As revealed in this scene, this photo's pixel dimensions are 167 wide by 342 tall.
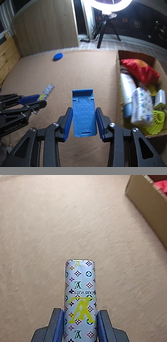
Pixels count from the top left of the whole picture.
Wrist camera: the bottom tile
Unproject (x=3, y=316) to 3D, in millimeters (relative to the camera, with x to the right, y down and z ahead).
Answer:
(-83, 60, 167)

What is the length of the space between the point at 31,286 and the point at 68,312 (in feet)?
0.291

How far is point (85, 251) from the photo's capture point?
233 millimetres

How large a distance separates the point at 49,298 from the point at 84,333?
8.6cm

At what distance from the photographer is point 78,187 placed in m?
0.311

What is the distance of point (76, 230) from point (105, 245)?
4.5 cm

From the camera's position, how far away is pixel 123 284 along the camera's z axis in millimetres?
214

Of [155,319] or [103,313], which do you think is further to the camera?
[155,319]

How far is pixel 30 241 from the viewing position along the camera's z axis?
0.226 meters

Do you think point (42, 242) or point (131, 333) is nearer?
point (131, 333)

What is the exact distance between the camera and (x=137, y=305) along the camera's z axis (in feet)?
0.657

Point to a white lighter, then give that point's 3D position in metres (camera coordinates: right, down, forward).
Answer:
(81, 301), at (-0.002, 0.030, 0.122)

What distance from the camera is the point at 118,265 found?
229 millimetres

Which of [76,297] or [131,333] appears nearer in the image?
[76,297]

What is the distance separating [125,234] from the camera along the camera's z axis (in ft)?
0.860

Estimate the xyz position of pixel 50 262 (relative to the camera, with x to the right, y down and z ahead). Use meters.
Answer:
(-0.039, 0.005, 0.214)

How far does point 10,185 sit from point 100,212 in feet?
0.565

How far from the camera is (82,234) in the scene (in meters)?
0.248
